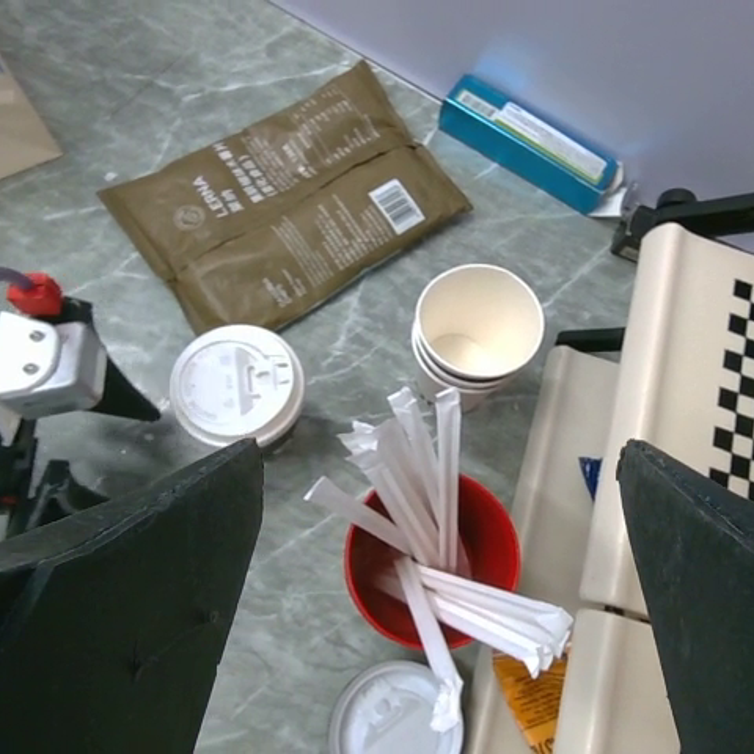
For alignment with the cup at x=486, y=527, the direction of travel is right.
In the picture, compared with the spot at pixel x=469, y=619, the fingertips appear higher.
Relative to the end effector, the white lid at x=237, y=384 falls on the left.
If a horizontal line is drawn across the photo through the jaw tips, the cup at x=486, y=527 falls below it.
